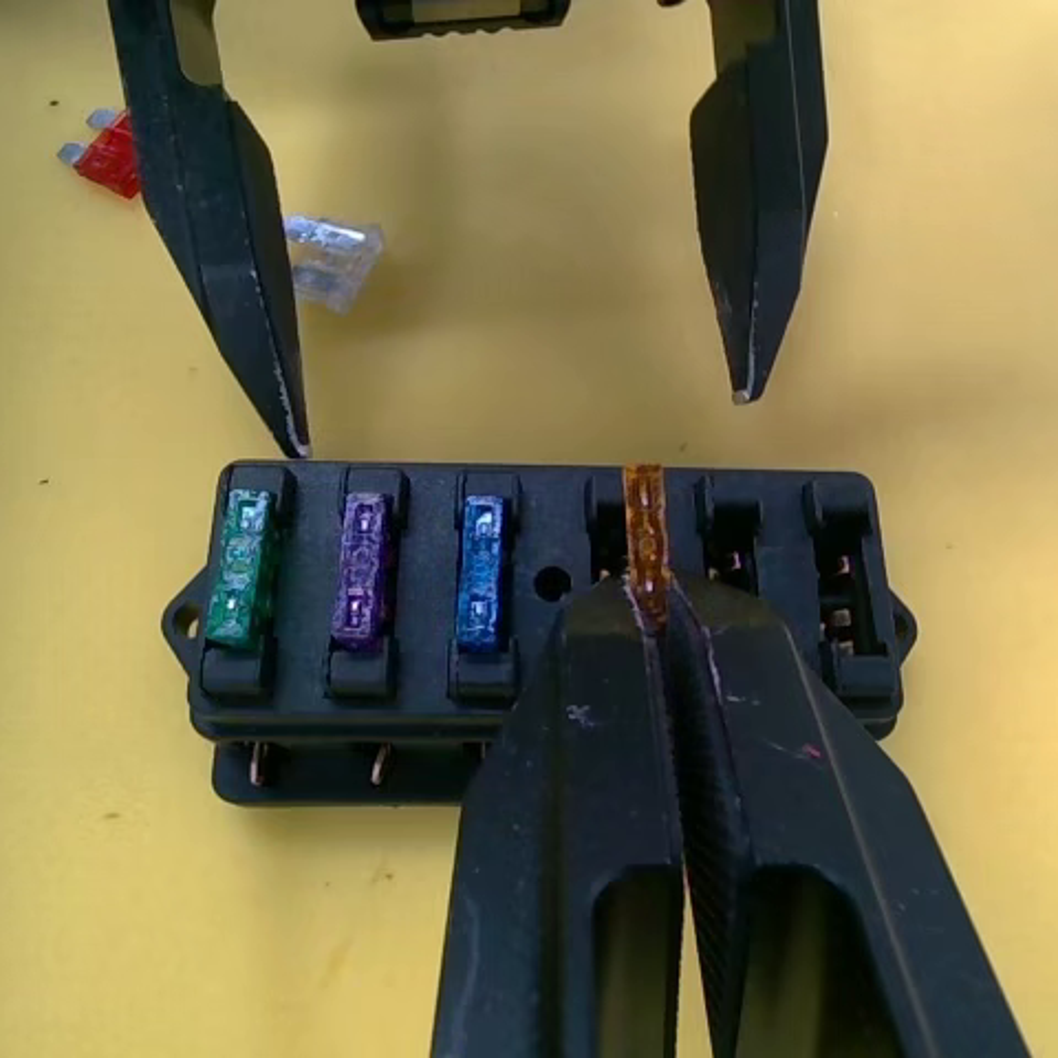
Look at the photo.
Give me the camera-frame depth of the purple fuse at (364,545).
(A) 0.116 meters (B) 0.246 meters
(A) 0.116 meters
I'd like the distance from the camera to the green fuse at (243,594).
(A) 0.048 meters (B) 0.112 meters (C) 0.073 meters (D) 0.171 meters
(B) 0.112 meters
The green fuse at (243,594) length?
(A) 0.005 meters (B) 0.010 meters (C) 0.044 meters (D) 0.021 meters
(D) 0.021 meters
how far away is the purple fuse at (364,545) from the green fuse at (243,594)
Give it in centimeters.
1.7 centimeters.
